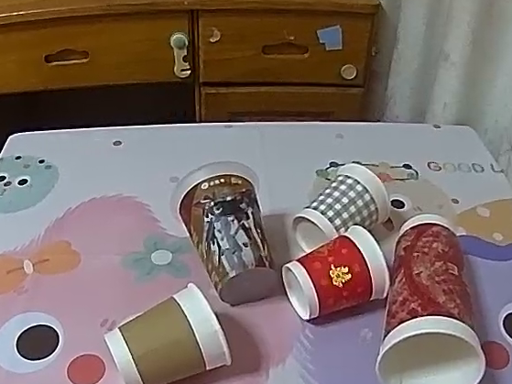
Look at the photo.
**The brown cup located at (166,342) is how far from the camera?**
464 mm

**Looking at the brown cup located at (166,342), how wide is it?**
93 mm

